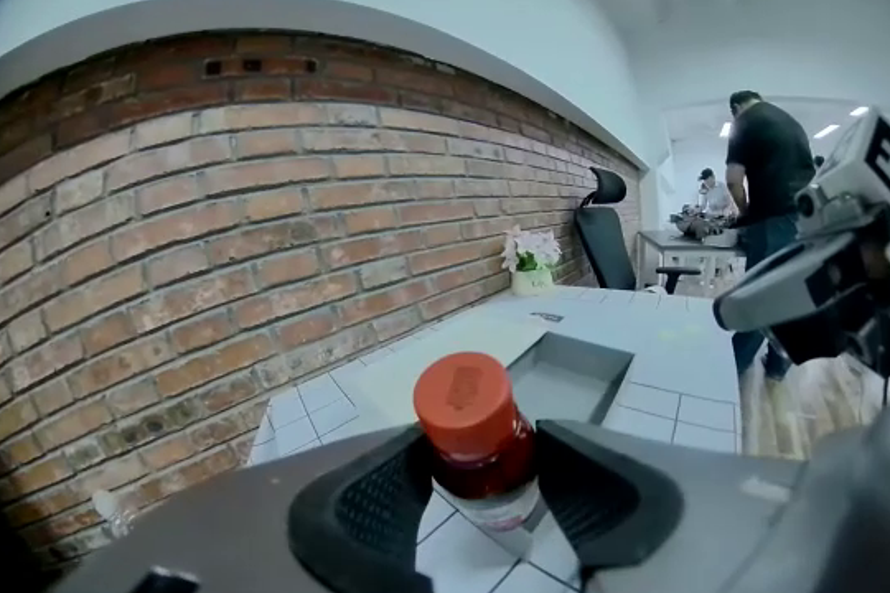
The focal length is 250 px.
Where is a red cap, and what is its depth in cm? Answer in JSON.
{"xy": [463, 396], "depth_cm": 6.7}
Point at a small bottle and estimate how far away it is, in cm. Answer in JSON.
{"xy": [482, 440], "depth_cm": 6.4}
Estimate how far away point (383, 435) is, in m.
0.076
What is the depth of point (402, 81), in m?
0.481
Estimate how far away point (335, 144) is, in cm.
41.1
